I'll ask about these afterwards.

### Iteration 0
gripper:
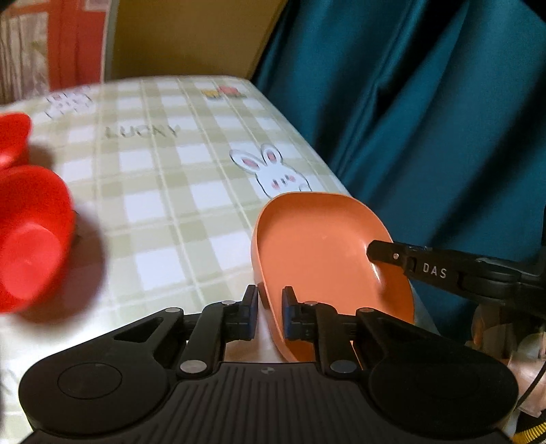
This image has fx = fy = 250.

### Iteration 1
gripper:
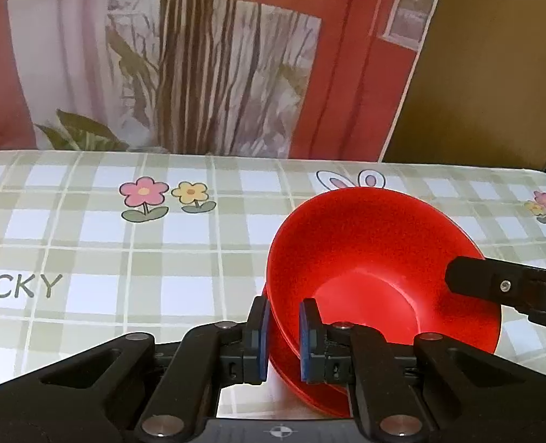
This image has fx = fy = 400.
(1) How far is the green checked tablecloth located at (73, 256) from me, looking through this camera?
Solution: Roughly 25.8 cm.
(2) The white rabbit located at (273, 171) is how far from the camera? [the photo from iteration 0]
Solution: Roughly 30.2 cm.
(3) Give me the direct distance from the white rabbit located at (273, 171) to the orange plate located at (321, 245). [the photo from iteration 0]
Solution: I'd say 13.2 cm.
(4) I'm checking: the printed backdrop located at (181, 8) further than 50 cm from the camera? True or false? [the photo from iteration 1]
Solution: False
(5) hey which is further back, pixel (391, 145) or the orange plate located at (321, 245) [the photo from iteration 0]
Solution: Pixel (391, 145), it's more distant.
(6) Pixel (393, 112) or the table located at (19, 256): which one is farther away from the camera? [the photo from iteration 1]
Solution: Pixel (393, 112), I'd say.
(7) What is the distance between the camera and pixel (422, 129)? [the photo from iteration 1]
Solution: It's about 41.8 cm away.
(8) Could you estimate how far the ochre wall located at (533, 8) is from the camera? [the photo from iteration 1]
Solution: Roughly 30.9 cm from the viewpoint.
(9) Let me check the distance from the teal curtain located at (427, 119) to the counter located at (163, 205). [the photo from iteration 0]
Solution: Estimated: 41.7 cm.
